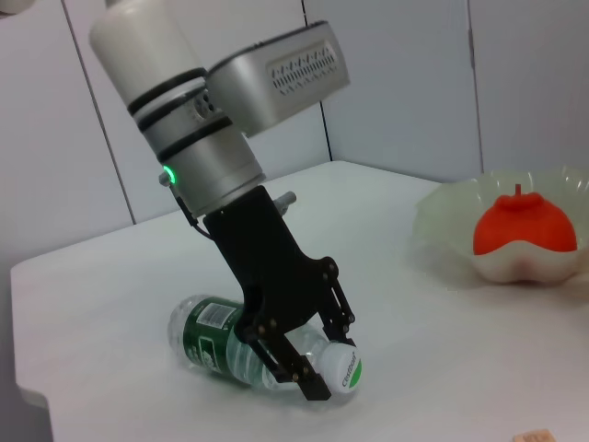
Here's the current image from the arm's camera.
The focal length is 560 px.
Turn this picture through a full turn: is the bottle near [203, 340] then on the left or right of it?
(A) left
(B) right
Answer: (A)
Were the bottle near [203, 340] swapped with the white cap near [340, 363], would the bottle near [203, 340] move toward the left side of the frame?
(A) yes
(B) no
Answer: (B)
